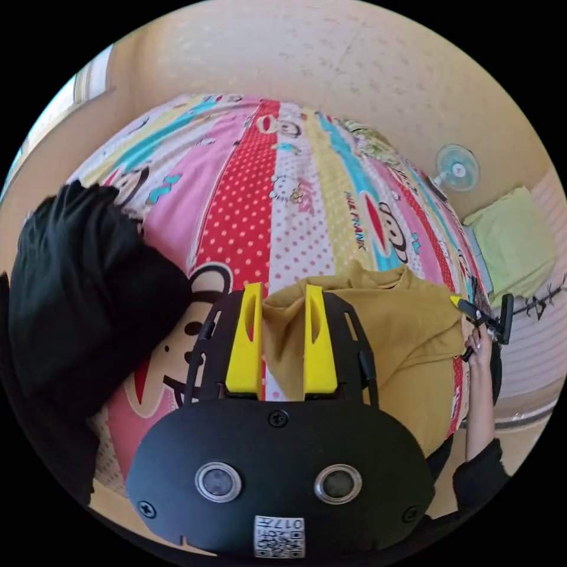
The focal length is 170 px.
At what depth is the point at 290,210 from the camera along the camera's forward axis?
0.914 feet

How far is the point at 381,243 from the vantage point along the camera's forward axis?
0.339 meters

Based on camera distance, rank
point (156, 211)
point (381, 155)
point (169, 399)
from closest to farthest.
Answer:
point (169, 399) < point (156, 211) < point (381, 155)

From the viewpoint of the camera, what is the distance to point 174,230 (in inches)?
8.37

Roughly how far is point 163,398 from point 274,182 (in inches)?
15.83

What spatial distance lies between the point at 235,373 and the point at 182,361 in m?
0.151

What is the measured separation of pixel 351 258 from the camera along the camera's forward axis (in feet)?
0.952

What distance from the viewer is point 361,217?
345 millimetres

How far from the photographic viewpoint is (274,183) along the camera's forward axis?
0.296 m

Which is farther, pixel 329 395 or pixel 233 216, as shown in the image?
pixel 233 216

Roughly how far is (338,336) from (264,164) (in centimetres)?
39.3

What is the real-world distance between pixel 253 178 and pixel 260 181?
0.056 ft

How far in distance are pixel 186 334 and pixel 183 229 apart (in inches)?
6.13

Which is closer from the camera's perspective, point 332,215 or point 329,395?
point 329,395

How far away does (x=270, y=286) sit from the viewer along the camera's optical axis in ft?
0.719

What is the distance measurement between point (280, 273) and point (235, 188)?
0.187m

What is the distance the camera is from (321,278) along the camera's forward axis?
24.3 centimetres

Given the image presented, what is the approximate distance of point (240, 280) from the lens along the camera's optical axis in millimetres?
211

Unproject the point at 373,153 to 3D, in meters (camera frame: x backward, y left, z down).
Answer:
(-0.600, -0.443, -0.682)

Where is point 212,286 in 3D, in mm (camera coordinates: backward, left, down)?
(-202, 94, -4)

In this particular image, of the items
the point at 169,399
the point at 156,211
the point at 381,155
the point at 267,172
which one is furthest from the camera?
the point at 381,155

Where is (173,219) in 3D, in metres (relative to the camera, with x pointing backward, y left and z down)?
(-0.218, 0.181, -0.112)

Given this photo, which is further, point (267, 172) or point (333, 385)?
point (267, 172)
